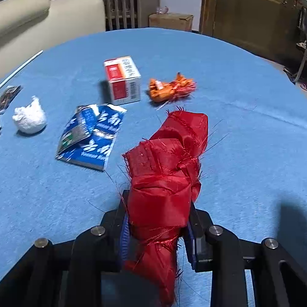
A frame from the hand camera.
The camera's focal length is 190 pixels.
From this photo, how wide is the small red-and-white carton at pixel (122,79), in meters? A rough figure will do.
Roughly 0.05 meters.
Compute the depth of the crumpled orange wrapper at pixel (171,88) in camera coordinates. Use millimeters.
Approximately 281 millimeters.
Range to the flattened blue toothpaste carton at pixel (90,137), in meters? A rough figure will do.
The depth is 0.24 meters.
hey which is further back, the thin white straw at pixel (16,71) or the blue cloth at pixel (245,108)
I'd go with the thin white straw.
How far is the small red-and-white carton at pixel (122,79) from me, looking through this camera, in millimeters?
About 257 millimeters.
